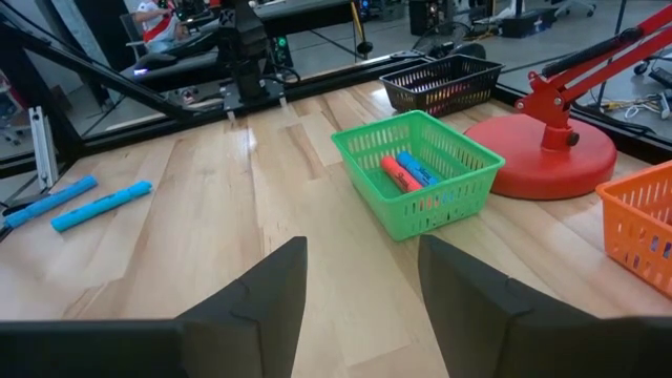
<question>After going 58 millimetres forward, am I still short of the orange bin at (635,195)? Answer yes or no.</question>
<answer>yes</answer>
<question>How far is it, along the gripper's heading, from the fingertips to the red marker?</question>
<answer>260 millimetres</answer>
<question>If I wanted my jaws lined up with the red marker, how far would I slide sideways?</question>
<answer>right: 57 millimetres</answer>
<question>The orange bin sideways from the fingers: how far?</question>
<answer>right: 210 millimetres</answer>
